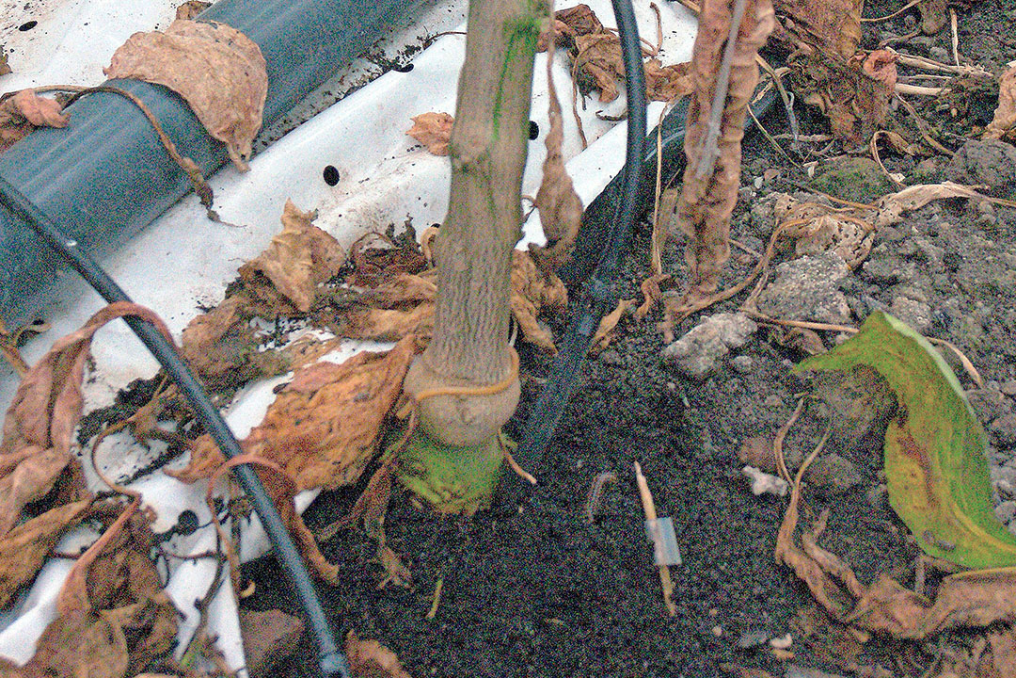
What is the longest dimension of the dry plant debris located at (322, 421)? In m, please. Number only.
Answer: 0.111
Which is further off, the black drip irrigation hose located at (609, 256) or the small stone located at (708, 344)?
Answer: small stone
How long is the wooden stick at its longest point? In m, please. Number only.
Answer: 0.067
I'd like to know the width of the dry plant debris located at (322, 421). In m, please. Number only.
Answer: 0.052
